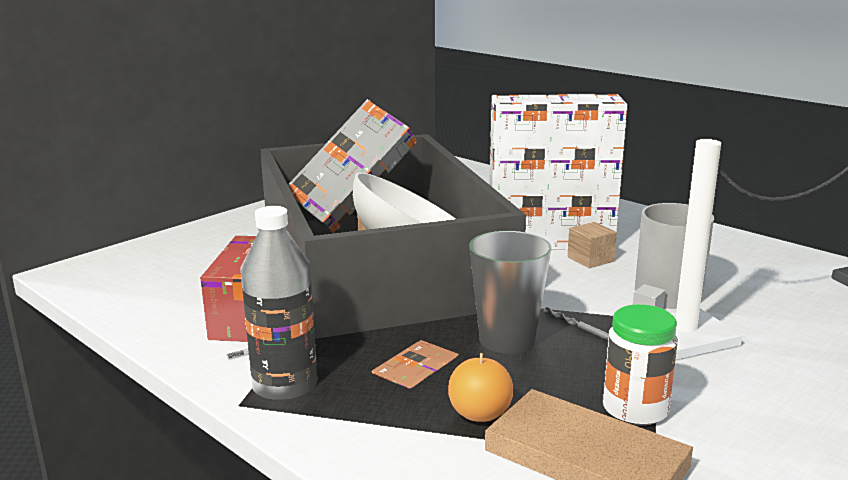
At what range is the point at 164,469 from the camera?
1392mm

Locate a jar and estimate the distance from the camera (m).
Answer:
(640, 364), 0.763 m

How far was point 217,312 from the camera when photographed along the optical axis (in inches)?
36.96

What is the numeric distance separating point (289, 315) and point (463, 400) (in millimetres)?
185

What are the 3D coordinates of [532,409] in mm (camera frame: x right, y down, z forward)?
(101, 157, 780)

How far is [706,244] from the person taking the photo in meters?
0.895

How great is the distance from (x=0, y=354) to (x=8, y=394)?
0.758 feet

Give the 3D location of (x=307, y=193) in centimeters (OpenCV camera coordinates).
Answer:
(-16.2, -6.5, 116.9)

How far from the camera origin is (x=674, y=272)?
1001mm

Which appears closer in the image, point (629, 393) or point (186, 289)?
point (629, 393)

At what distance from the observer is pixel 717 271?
111.9 cm

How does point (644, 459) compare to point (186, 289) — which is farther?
point (186, 289)

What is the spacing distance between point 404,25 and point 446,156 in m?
0.428

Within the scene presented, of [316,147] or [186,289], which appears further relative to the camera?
[316,147]

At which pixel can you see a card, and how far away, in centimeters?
(415, 364), 89.9 centimeters

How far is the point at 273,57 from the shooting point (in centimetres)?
133.8

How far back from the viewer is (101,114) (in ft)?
3.793

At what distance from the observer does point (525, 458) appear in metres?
0.733

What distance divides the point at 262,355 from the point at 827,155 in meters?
3.824
